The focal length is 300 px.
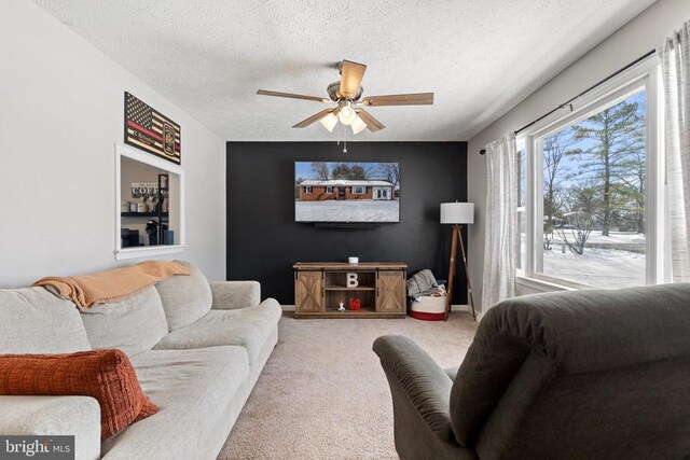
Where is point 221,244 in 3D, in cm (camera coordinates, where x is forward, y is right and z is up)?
(438, -179, -20)

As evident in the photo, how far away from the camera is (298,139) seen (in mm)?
4391

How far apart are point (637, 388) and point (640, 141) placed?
6.57 ft

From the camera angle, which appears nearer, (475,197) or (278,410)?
(278,410)

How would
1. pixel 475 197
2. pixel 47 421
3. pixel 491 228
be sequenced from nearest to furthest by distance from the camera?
1. pixel 47 421
2. pixel 491 228
3. pixel 475 197

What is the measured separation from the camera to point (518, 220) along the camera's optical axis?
128 inches

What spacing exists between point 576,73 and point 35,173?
3710 mm

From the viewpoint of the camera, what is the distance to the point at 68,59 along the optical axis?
1.95 m

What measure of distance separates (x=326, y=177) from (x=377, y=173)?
76cm

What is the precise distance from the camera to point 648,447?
733 mm

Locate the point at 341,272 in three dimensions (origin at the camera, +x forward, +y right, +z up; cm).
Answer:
(429, -5, -60)

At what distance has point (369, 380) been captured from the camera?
2404mm

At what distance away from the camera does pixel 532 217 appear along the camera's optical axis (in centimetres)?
300

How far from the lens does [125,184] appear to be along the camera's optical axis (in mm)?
3553

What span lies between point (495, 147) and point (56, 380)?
3883mm

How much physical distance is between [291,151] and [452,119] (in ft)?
7.47

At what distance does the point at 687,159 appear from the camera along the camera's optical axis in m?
1.47

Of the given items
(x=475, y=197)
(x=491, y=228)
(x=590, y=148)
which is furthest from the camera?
(x=475, y=197)

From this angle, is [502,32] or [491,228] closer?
[502,32]

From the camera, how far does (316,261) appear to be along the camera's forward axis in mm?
4547

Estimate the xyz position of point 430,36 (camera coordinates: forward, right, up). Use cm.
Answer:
(204, 58, 131)

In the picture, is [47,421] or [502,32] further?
[502,32]

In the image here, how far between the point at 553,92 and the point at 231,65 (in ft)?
8.90
